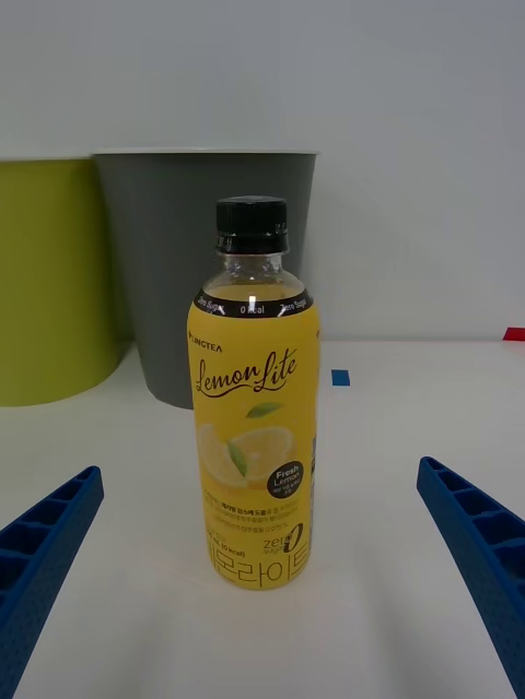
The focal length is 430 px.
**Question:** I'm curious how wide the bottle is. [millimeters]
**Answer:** About 57 millimetres.

